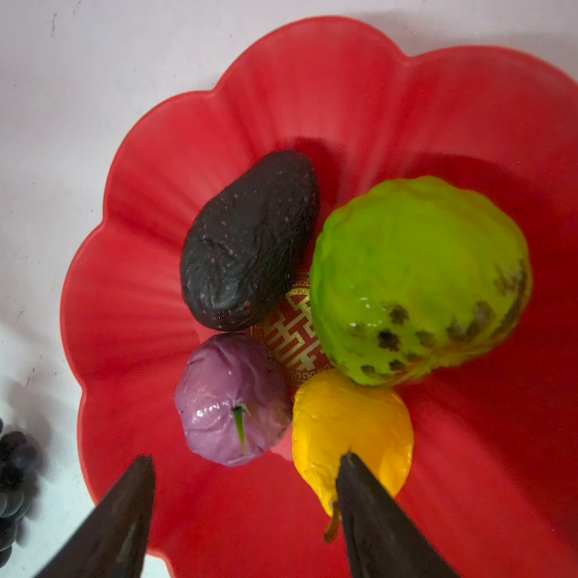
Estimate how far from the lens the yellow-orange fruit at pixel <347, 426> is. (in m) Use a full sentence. The distance between the lens and the yellow-orange fruit at pixel <347, 426> is 0.127 meters.
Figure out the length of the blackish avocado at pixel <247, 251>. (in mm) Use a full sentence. In real life, the blackish avocado at pixel <247, 251> is about 87 millimeters long.
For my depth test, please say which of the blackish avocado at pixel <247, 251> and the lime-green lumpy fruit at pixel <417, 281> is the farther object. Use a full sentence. Of the blackish avocado at pixel <247, 251> and the lime-green lumpy fruit at pixel <417, 281>, the more remote from the camera is the blackish avocado.
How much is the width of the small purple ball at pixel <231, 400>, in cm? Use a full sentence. To fit around the small purple ball at pixel <231, 400>, the fingers should spread 5.3 centimeters.
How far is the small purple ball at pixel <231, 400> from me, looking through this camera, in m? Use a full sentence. The small purple ball at pixel <231, 400> appears at a camera distance of 0.139 meters.
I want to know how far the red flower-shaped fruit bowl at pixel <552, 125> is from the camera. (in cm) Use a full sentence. Along the camera's viewing axis, the red flower-shaped fruit bowl at pixel <552, 125> is 11.2 centimeters out.
